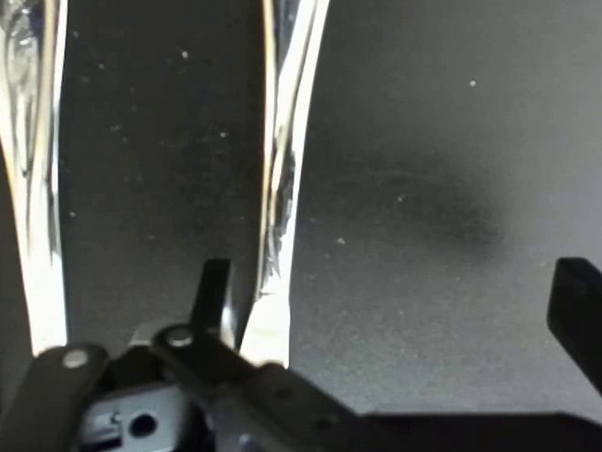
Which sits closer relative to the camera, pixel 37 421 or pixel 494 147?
pixel 37 421

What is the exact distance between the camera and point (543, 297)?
0.619 feet

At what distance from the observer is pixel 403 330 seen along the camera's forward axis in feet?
0.61

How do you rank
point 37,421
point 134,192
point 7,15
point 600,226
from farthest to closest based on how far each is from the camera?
point 600,226, point 134,192, point 7,15, point 37,421

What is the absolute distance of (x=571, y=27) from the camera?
161mm

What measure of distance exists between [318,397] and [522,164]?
11.1cm

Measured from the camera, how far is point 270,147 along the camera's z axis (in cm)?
16.0

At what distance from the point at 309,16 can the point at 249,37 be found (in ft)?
0.05

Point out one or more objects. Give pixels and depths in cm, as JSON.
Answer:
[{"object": "silver knife", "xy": [285, 97], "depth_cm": 15.5}]

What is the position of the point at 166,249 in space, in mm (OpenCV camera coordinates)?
(-38, 7, 167)

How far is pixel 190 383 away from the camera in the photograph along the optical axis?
0.10 m

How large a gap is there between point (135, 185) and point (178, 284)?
0.03 meters

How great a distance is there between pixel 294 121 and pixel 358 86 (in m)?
0.02

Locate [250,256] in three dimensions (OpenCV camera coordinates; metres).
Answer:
(-0.015, 0.009, 0.171)

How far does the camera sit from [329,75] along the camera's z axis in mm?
156

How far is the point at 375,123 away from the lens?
16.2 centimetres

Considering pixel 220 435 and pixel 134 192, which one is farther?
pixel 134 192

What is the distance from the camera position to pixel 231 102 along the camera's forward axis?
0.15 meters
